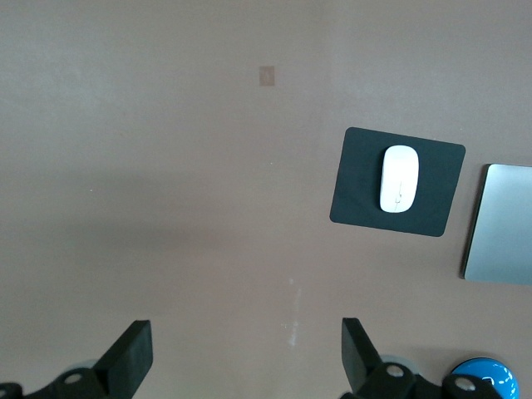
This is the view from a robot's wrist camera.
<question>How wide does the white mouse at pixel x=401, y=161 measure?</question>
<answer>Looks like 6.0 cm.</answer>
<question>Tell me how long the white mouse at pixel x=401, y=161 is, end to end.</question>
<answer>11.0 cm end to end.</answer>
